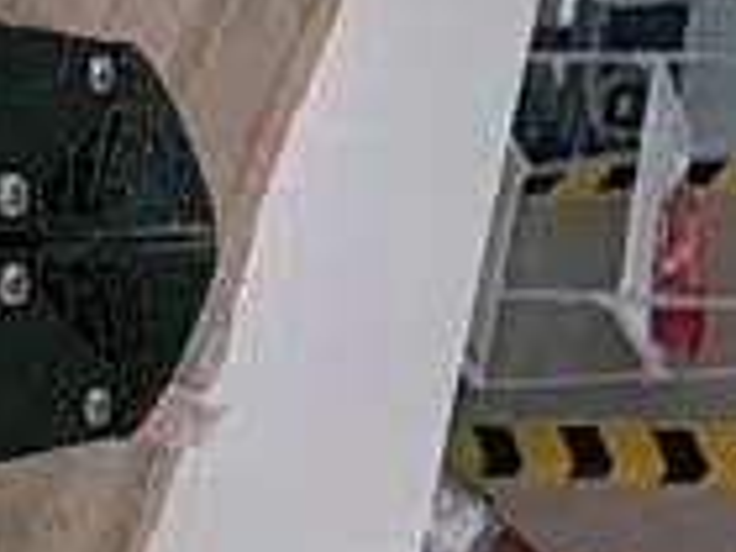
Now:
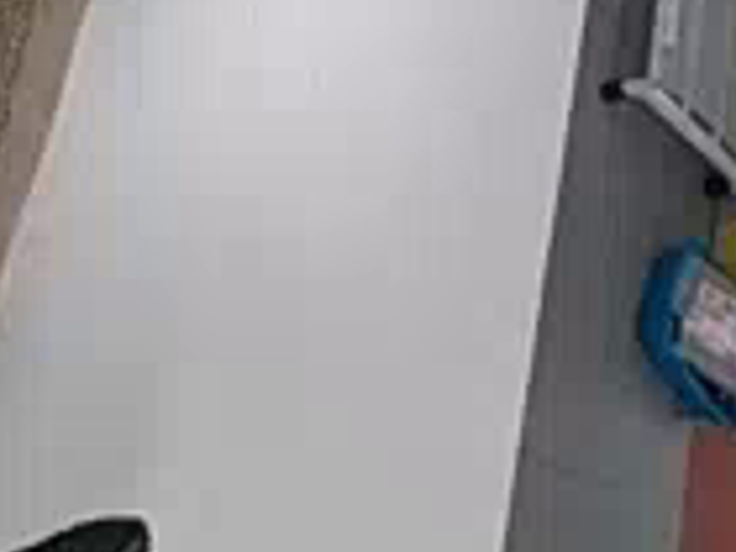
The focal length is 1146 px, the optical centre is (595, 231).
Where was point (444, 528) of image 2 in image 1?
out of view
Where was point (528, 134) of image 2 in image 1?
out of view
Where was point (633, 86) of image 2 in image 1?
hidden
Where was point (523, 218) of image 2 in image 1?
out of view
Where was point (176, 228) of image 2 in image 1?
out of view
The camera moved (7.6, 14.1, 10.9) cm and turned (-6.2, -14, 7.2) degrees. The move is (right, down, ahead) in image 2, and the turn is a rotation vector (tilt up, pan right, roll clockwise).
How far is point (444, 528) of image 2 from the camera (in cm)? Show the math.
In image 1: out of view, so can't triangulate
Depth ≈ 33.4 cm
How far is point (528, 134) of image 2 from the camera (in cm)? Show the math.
In image 1: out of view, so can't triangulate
Depth ≈ 38.8 cm
